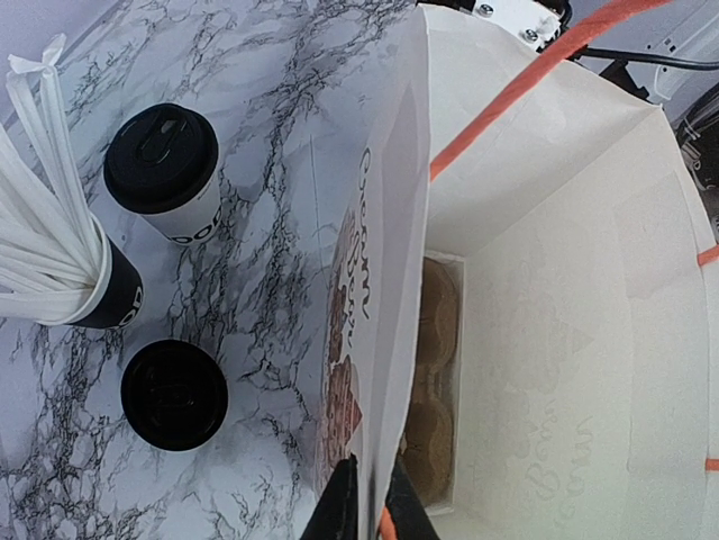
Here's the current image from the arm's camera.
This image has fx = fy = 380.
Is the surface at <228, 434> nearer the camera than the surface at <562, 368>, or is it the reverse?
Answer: It's the surface at <562, 368>.
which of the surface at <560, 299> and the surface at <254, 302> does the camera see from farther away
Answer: Probably the surface at <254, 302>.
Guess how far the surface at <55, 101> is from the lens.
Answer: That's 5.7 inches.
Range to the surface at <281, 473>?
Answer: That's 11.6 inches.
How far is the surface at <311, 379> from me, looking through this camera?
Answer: Close to 12.7 inches.
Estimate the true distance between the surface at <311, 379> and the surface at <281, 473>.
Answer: They're about 3.5 inches apart.
